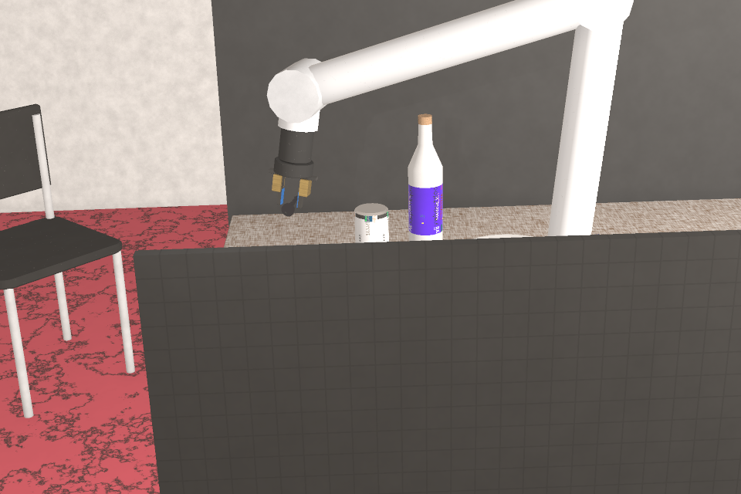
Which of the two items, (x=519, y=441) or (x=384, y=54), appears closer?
(x=519, y=441)

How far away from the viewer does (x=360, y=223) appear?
2.278m

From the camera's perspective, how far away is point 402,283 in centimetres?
146.5

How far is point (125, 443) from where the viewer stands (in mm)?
3101

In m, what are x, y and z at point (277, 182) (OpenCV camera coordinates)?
(-0.176, -0.122, 1.993)

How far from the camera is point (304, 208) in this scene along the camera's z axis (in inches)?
102.56

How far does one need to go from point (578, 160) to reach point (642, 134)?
832mm

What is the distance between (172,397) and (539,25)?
840 mm

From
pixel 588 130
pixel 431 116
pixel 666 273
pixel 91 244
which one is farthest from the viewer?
pixel 91 244

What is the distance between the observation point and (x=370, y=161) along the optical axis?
101.06 inches

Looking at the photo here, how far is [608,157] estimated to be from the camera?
8.473 ft

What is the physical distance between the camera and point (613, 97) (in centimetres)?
252.9

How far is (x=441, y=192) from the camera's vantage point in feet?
7.606

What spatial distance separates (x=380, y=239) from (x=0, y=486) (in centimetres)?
138.8

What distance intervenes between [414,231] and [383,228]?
0.088 metres

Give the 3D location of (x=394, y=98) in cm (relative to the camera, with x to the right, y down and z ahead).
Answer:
(5.8, -35.4, 251.2)

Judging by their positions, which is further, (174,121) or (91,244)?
(174,121)
